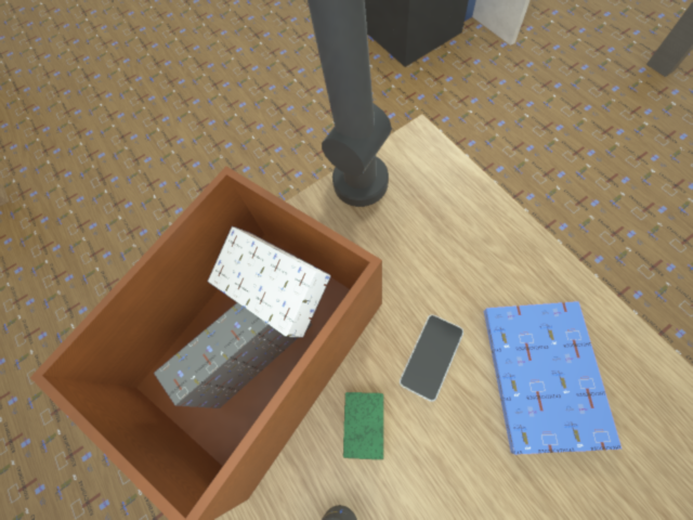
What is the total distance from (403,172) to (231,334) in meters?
0.505

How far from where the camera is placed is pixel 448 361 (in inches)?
26.95

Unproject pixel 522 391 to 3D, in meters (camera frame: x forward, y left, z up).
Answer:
(0.644, -0.292, -0.219)

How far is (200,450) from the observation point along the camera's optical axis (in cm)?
65.5

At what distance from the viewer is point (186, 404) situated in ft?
1.873

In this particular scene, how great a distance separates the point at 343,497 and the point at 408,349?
0.863 ft

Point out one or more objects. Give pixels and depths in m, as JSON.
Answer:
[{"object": "sponge", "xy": [364, 426], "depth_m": 0.630}, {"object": "phone", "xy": [431, 358], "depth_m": 0.689}, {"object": "box", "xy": [269, 282], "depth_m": 0.555}, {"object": "book", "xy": [549, 379], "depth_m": 0.647}]

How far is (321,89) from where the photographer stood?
2058mm

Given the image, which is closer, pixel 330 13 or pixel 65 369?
pixel 330 13

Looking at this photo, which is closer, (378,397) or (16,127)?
(378,397)

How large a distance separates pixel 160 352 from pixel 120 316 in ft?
0.537

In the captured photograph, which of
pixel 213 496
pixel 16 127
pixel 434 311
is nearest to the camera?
pixel 213 496

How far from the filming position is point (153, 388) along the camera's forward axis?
71.6 cm

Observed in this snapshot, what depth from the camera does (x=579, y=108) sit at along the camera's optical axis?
1.868 m

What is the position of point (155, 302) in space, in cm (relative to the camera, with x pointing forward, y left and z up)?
(63.7, 31.4, -7.0)

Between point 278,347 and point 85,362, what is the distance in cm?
28.9

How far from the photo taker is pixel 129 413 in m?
0.596

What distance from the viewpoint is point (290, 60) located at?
2.160 metres
